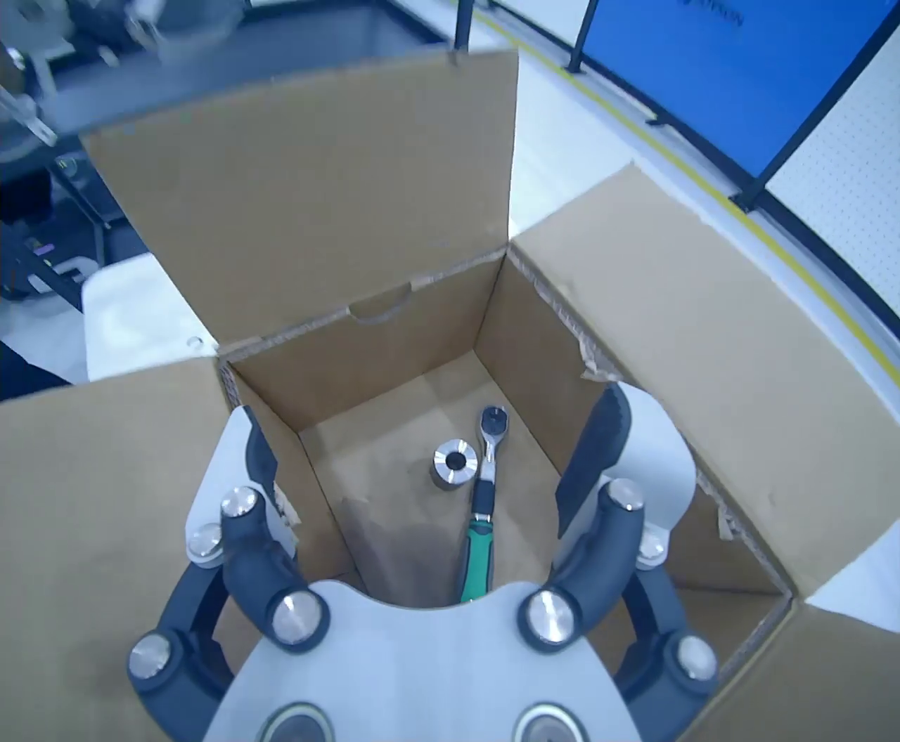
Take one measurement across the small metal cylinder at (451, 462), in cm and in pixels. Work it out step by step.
True span: about 3.7 cm
Edge pixels: (442, 444), (463, 483)
Apparent span = sqrt((463 - 442)^2 + (483 - 444)^2) = 44 px
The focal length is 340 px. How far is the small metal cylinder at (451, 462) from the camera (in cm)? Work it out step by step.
Distance from the camera = focal length * true span / apparent span = 340 * 3.7 / 44 = 28.6 cm
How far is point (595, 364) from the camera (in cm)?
23.5
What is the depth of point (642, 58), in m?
1.83
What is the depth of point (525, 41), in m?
2.33
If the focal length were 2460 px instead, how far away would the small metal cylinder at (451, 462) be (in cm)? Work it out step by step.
Distance from the camera = focal length * true span / apparent span = 2460 * 3.7 / 44 = 206.9 cm
